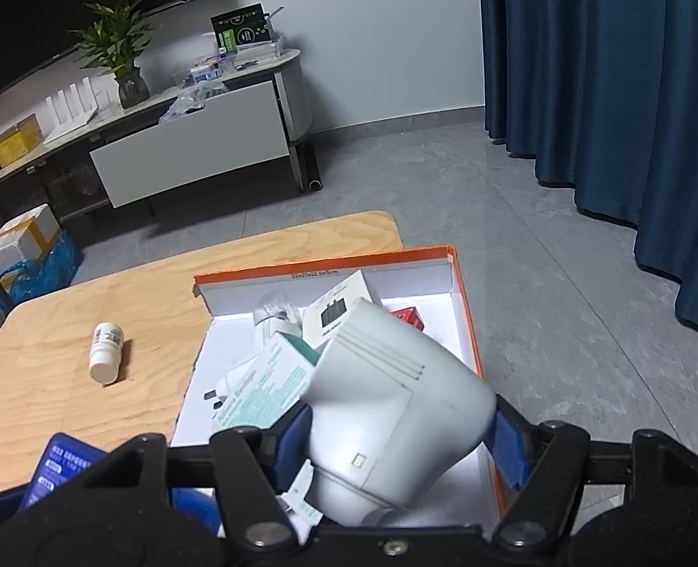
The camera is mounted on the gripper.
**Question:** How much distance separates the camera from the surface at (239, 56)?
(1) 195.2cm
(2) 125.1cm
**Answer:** 2

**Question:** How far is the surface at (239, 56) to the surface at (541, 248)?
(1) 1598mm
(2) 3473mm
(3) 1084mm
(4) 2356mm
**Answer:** 3

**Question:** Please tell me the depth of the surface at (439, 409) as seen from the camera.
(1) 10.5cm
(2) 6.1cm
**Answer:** 1

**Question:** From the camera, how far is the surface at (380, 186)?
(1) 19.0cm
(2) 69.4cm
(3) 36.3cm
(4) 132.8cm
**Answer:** 4

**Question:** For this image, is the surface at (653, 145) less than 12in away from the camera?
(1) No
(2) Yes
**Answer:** 1

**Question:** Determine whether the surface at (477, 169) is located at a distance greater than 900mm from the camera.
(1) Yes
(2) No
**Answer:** 1

